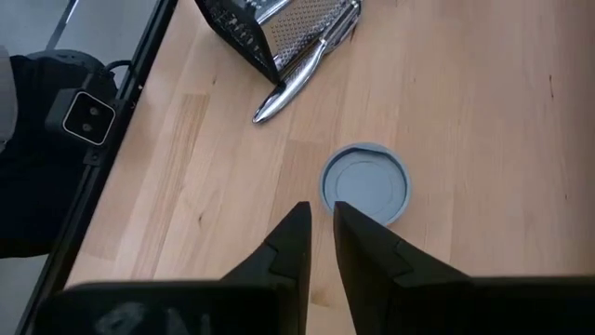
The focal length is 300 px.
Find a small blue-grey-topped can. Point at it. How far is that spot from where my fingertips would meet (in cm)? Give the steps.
Where the fingertips would meet: pixel (326, 218), depth ~ 10.9 cm
Small blue-grey-topped can: pixel (364, 177), depth ~ 22.3 cm
Forward = object depth - fingertip depth = 22.3 - 10.9 = 11.4 cm
Right of the fingertips ~ 3.9 cm
Down from the fingertips ~ -1.1 cm
Distance = sqrt(forward**2 + right**2 + down**2) = sqrt(11.4**2 + 3.9**2 + (-1.1)**2) = 12.1 cm
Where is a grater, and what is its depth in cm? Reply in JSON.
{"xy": [270, 28], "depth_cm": 24.8}
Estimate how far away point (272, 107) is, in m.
0.29
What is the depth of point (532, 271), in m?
0.20
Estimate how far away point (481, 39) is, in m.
0.27
